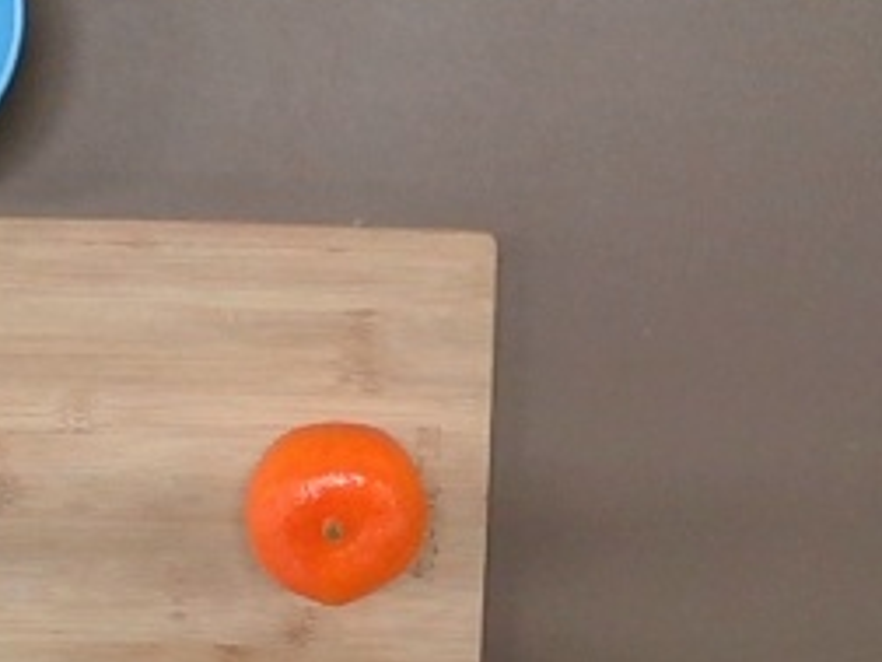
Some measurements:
Input: To bring the orange @ (337, 499) to the wooden cutting board @ (134, 359), should the robot move it toward the left or the right side of the image?
Output: left
Input: Is a finger opening of 30 mm wide enough for the orange @ (337, 499)?
Output: nope
Input: Image question: is the orange @ (337, 499) up or down from the wooden cutting board @ (134, 359)?
Output: down
